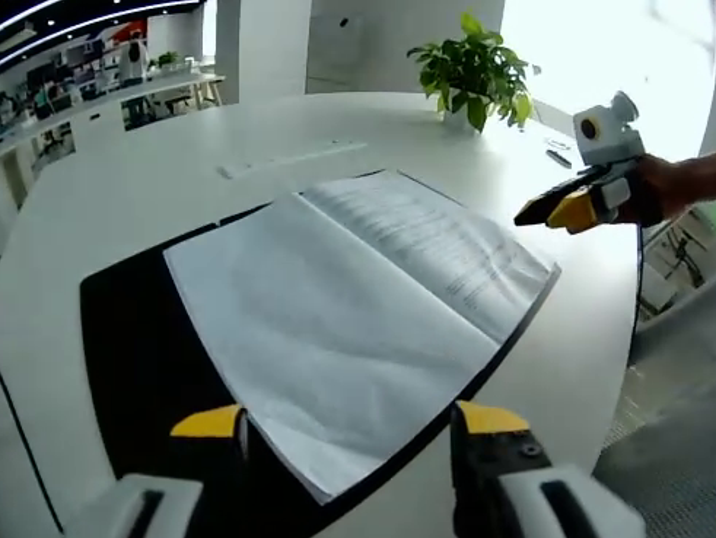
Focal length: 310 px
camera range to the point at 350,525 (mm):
134
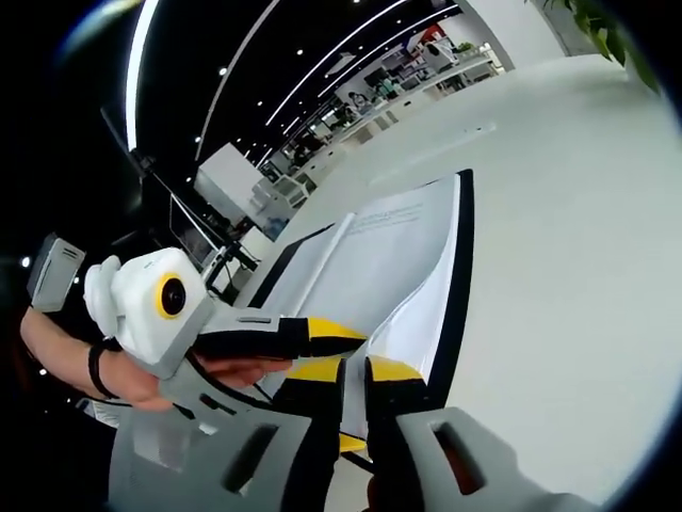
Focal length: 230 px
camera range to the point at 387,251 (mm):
235
